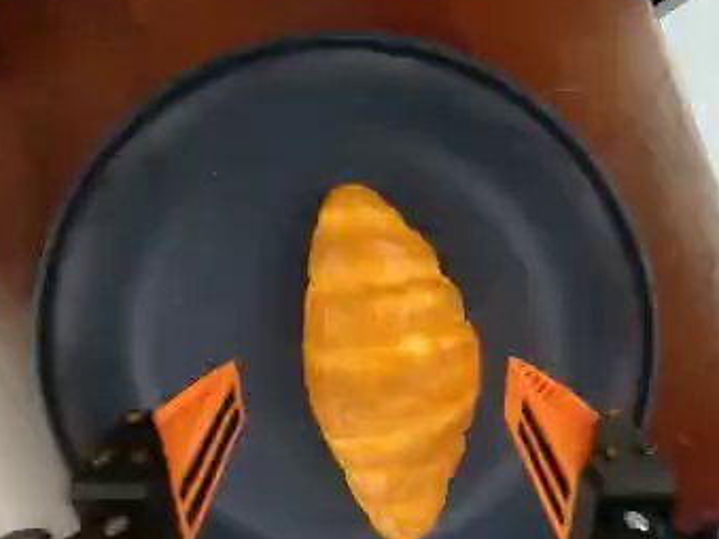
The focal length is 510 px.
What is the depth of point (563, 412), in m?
0.154
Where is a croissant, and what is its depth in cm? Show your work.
Pixel: (391, 346)
Endpoints: (304, 364), (478, 364)
Size in the image = 478 - 304 = 174 px
True size ≈ 6.5 cm
Distance = focal length × true size / size in the image = 510 × 6.5 / 174 = 19.1 cm
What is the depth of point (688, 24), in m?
0.872
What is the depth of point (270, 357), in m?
0.226
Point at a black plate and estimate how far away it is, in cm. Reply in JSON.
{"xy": [179, 240], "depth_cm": 21.8}
